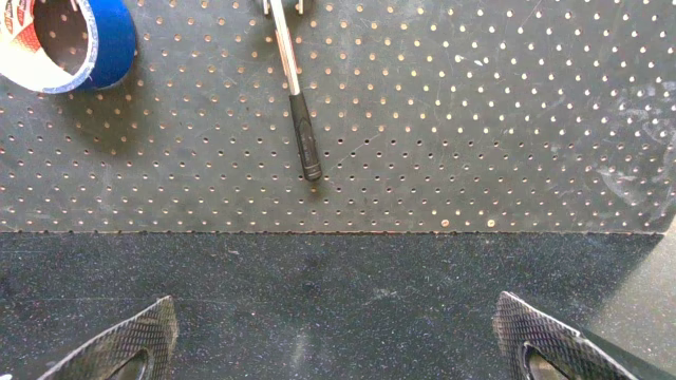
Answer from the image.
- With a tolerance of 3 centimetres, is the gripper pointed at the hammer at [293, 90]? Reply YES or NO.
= NO
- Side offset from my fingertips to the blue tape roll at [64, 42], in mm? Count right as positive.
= -237
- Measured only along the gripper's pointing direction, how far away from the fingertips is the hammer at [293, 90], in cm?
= 23.5
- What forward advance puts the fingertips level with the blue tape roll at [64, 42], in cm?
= 24.3
